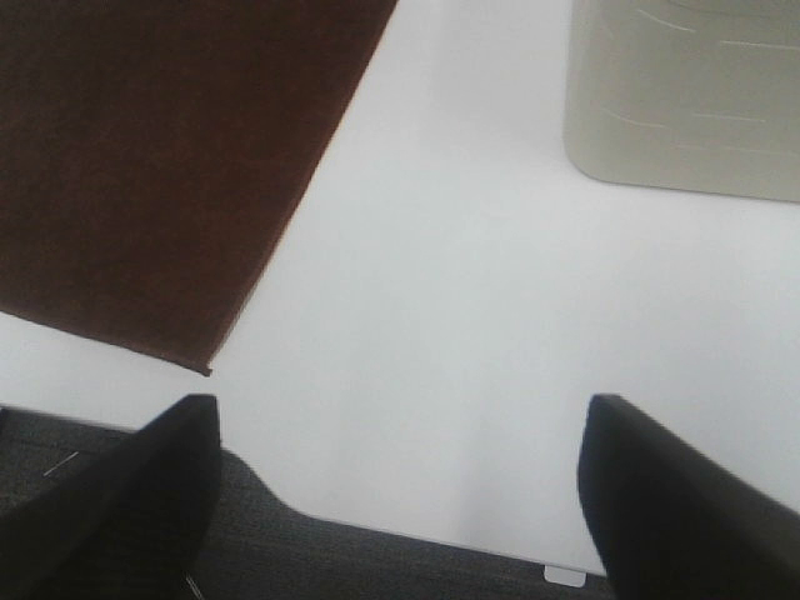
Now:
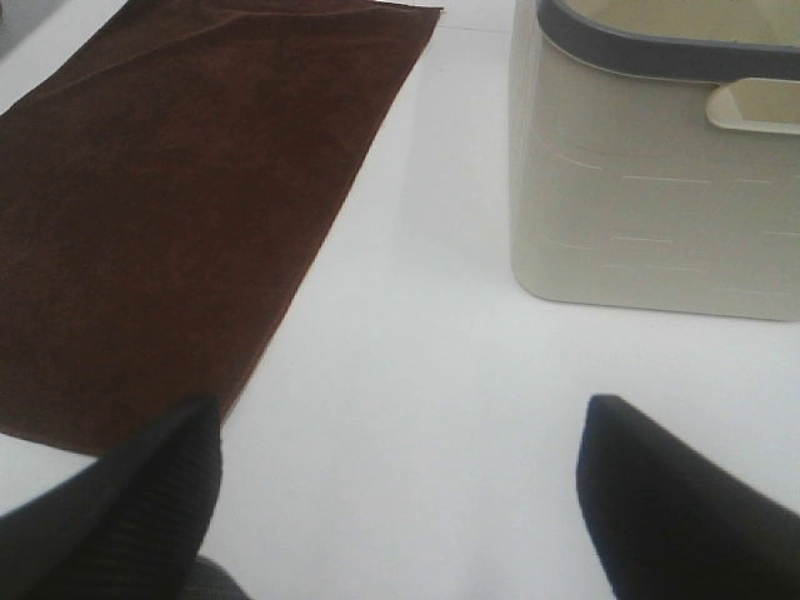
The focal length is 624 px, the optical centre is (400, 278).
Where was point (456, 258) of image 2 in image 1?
[501, 129]
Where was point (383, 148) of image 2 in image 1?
out of view
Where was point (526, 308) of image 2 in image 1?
[578, 192]
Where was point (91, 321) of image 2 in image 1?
[97, 195]
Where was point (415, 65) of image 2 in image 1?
out of view
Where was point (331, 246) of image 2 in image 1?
[357, 113]
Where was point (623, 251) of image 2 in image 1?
[703, 132]
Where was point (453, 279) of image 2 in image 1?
[495, 155]
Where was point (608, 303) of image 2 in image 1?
[675, 189]
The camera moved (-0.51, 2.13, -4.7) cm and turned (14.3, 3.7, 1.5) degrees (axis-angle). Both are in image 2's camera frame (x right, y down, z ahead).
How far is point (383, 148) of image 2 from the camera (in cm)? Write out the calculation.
Same point in image 1: out of view, so can't triangulate
Depth by eye ≈ 54.6 cm
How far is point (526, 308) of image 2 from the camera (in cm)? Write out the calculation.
Same point in image 1: (578, 192)
Lens distortion: small
With the camera's turn undone = (578, 192) rotated by (-14.3, -3.7, -1.5) degrees = (534, 345)
Shift in y = 345 - 308 = 37 px
Pixels from centre = 345 - 278 = 67 px
Depth = (focal length · move down - pixels from centre · move ahead) / shift = (624 · 2.13 - 67 · (-4.7)) / 37 = (1329.12 - (-314.9)) / 37 = 1644.02 / 37 = 44.4 cm
